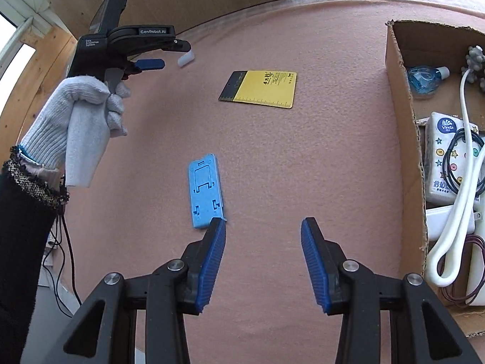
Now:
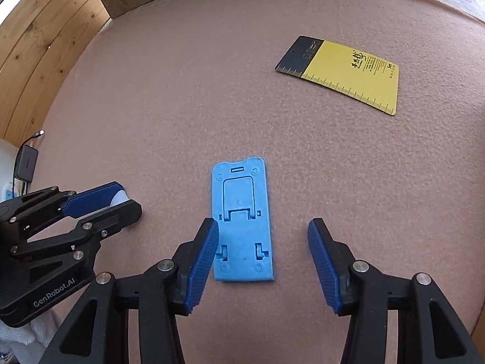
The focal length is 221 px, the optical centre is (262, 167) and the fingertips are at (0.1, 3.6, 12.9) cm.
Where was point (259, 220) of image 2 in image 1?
[213, 188]
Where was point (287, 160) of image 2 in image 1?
[227, 151]
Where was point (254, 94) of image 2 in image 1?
[208, 118]
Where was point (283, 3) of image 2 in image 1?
[225, 47]
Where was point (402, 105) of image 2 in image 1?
[297, 99]
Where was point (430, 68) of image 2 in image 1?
[325, 64]
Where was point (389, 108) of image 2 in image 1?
[288, 104]
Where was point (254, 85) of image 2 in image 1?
[208, 112]
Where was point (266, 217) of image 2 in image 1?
[217, 185]
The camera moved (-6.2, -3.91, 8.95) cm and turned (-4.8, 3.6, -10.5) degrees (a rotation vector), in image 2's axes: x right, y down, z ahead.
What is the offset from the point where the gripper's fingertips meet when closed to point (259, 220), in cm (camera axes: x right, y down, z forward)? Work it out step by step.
Match in image 1: (213, 188)
Lens distortion: small
With the camera's turn undone = (213, 188) rotated by (4.8, -3.6, 10.5) degrees = (197, 159)
Shift in x = 197 - 259 = -62 px
Pixels from centre = 197 - 262 = -65 px
Depth = (focal length * move right - pixels from centre * move ahead) / shift = (221 * (-6.2) - (-65) * 8.95) / (-62) = (-1370.2 - (-581.75)) / (-62) = -788.45 / (-62) = 12.7 cm
Right of the camera = (x - centre x) * depth / focal length = (259 - 262) * 12.7 / 221 = -0.2 cm
Down from the camera = (y - centre y) * depth / focal length = (220 - 167) * 12.7 / 221 = 3.0 cm
Offset = (right, down, depth) - fingertips = (-0.2, 3.0, 12.7) - (0.1, 3.6, 12.9) = (-0.3, -0.6, -0.2) cm
Between the fingers? yes
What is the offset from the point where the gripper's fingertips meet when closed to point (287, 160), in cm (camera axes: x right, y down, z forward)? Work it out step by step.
Match in image 1: (227, 151)
Lens distortion: small
With the camera's turn undone = (227, 151) rotated by (4.8, -3.6, 10.5) degrees = (218, 124)
Shift in x = 218 - 287 = -69 px
Pixels from centre = 218 - 262 = -44 px
Depth = (focal length * move right - pixels from centre * move ahead) / shift = (221 * (-6.2) - (-44) * 8.95) / (-69) = (-1370.2 - (-393.8)) / (-69) = -976.4 / (-69) = 14.2 cm
Right of the camera = (x - centre x) * depth / focal length = (287 - 262) * 14.2 / 221 = 1.6 cm
Down from the camera = (y - centre y) * depth / focal length = (160 - 167) * 14.2 / 221 = -0.4 cm
Offset = (right, down, depth) - fingertips = (1.6, -0.4, 14.2) - (0.1, 3.6, 12.9) = (1.5, -4.0, 1.3) cm
Between the fingers? no
